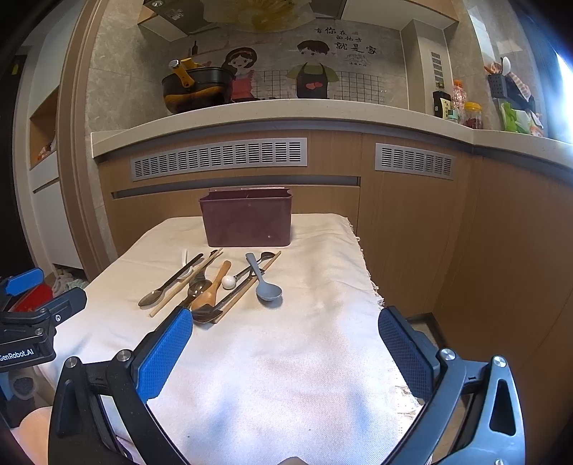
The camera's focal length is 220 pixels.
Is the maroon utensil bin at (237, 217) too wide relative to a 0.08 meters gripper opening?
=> yep
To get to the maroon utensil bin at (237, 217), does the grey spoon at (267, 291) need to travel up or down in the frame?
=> up
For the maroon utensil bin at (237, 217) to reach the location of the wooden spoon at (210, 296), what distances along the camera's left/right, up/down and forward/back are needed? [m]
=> 0.016 left, 0.128 down, 0.122 back
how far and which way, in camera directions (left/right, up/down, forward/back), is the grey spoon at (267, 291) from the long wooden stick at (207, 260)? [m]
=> 0.118 right, 0.036 down, 0.081 back
